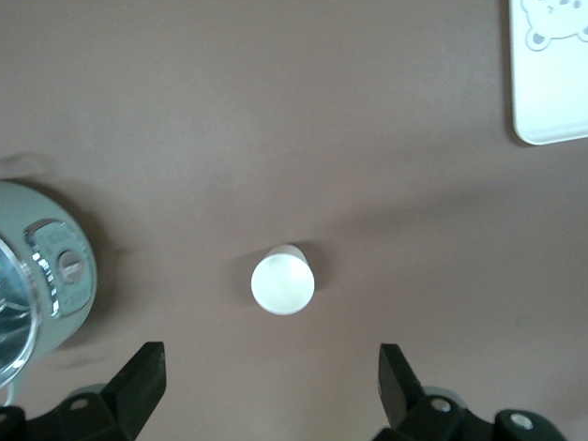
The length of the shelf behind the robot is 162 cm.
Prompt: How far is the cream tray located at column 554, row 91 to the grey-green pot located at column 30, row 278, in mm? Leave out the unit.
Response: 670

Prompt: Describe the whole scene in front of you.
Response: You are looking down at a plain greyish-brown surface with a small white round object near the middle. A pale green rounded item with a clear part is partly visible on the left, and a white item with a cartoon animal outline is in the top right corner. The two black fingers of your gripper reach in from the bottom edge.

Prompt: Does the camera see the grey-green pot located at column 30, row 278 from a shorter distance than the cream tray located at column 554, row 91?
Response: Yes.

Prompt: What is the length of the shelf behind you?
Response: The shelf behind me is 162 cm long.

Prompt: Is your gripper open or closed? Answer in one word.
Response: Open

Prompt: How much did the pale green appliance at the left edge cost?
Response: Can't tell from the photo.

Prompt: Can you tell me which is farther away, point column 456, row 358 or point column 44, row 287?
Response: point column 456, row 358

